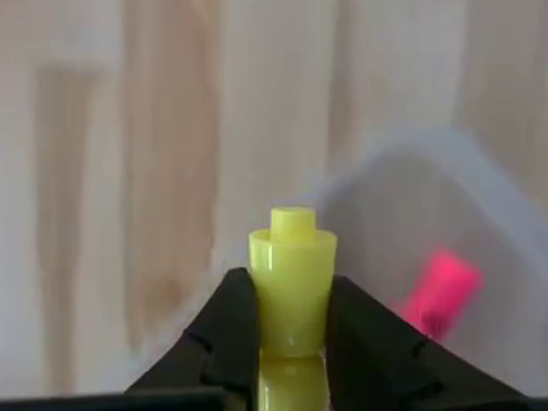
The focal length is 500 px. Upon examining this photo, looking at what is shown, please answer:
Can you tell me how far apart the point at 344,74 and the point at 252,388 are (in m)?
0.15

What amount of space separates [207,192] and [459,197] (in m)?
0.10

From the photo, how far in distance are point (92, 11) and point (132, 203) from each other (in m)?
0.08

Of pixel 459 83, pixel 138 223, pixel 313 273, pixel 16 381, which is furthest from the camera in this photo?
pixel 16 381

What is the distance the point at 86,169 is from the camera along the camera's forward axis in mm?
219

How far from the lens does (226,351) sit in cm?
7.0

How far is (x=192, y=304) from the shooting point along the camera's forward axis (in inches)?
8.76

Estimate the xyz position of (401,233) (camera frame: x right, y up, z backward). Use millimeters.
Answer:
(51, -11, -202)

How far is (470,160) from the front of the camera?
0.634 feet

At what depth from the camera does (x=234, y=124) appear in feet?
0.67

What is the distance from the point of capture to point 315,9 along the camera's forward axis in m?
0.19

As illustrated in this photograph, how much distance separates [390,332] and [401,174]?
128 mm

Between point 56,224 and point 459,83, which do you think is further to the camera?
point 56,224

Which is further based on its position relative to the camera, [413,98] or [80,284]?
[80,284]

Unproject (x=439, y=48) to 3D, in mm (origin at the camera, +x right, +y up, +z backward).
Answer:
(61, 58, -188)

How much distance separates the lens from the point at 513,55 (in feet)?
0.60

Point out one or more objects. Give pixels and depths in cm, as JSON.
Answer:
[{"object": "pink marker", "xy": [436, 295], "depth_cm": 19.8}, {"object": "yellow marker", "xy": [290, 286], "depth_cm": 9.5}]

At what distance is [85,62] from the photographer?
0.21m
